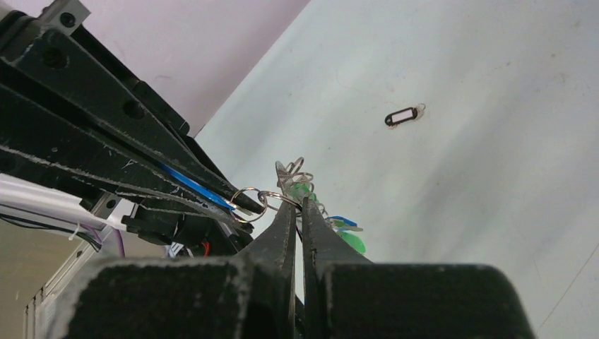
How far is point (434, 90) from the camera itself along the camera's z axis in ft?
1.470

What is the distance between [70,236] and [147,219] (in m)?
0.424

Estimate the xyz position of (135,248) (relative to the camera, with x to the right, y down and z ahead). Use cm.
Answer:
(-36.1, 16.9, 65.6)

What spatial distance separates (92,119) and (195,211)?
71 mm

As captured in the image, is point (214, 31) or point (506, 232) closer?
point (506, 232)

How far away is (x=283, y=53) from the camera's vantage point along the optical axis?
0.684m

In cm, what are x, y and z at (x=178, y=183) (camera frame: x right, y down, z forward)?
(-5.9, 0.6, 14.5)

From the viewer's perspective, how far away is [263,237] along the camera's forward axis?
0.311ft

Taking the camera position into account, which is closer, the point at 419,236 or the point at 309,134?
the point at 419,236

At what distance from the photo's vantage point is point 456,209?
0.364 metres

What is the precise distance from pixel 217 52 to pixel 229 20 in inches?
3.06

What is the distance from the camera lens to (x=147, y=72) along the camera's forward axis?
0.657 meters

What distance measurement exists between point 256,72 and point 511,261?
0.605 m

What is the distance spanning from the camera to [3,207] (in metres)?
0.614

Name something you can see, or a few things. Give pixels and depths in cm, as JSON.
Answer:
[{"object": "black tag", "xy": [402, 116], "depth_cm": 45.2}]

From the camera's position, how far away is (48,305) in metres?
0.733

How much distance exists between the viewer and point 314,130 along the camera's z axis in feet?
1.760

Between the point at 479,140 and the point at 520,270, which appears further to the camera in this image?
the point at 479,140
